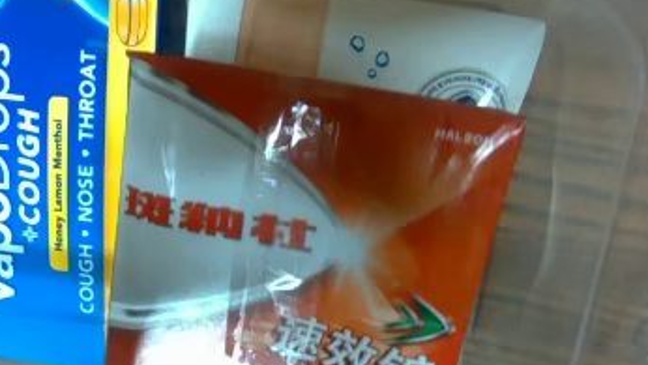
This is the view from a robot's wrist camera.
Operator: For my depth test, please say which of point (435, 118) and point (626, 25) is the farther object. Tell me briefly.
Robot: Of point (435, 118) and point (626, 25), the more remote from the camera is point (626, 25).
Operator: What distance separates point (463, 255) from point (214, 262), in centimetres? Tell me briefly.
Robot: The segment joining point (463, 255) and point (214, 262) has a length of 4.7 cm.
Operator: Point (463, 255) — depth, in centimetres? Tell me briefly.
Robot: Seen from the camera, point (463, 255) lies at a depth of 11.4 cm.
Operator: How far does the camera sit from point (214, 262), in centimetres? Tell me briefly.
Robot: The estimated depth of point (214, 262) from the camera is 11.8 cm.
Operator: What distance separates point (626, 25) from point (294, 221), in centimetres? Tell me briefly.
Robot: Between point (626, 25) and point (294, 221), the distance is 11.6 cm.
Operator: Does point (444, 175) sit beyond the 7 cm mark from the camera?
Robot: yes
